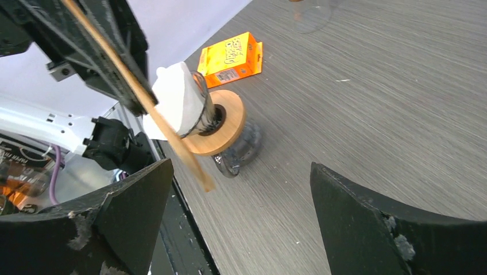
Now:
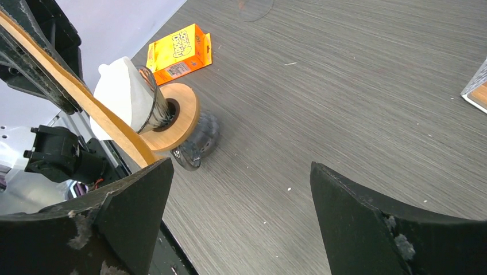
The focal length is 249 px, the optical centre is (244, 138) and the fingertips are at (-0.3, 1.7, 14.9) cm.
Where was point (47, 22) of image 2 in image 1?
[124, 29]
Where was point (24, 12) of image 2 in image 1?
[109, 21]
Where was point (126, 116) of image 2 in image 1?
[176, 119]
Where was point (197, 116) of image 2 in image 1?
[243, 125]
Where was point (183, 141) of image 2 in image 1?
[226, 148]
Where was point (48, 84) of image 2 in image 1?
[122, 88]
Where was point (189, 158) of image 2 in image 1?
[228, 165]
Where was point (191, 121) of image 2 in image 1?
[236, 130]
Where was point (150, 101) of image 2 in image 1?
[200, 106]
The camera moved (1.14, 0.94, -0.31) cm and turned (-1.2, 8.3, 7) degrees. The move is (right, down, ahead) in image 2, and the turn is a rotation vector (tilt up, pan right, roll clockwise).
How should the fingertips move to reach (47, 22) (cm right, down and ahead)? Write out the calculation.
Match in image 1: (124, 29)
Lens distortion: small, but there's too little parallax to triangulate reliably
Estimated depth ≈ 17.0 cm
Right of the camera ≈ -13.7 cm
Down from the camera ≈ -8.1 cm
From the fingertips = (right, down, depth) − fingertips = (-13.7, -8.1, 17.0) − (-0.3, 1.7, 14.9) = (-13.4, -9.8, 2.1) cm
Between the fingers? no
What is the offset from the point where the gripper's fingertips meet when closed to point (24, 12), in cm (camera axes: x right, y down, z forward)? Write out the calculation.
Match in image 1: (109, 21)
Lens distortion: small
With the camera's turn undone = (109, 21) rotated by (1.2, -8.3, -7) degrees = (40, 24)
Disparity in x = 40 − 24 = 16 px
Pixels from centre = 40 − 244 = -204 px
Depth = (focal length × move right − pixels from centre × move ahead) ÷ disparity = (249 × 1.14 − (-204) × (-0.31)) ÷ 16 = (283.86 − 63.24) ÷ 16 = 220.62 ÷ 16 = 13.8 cm
Right of the camera ≈ -12.3 cm
Down from the camera ≈ -7.1 cm
From the fingertips = (right, down, depth) − fingertips = (-12.3, -7.1, 13.8) − (-0.3, 1.7, 14.9) = (-12.0, -8.8, -1.1) cm
Between the fingers? no
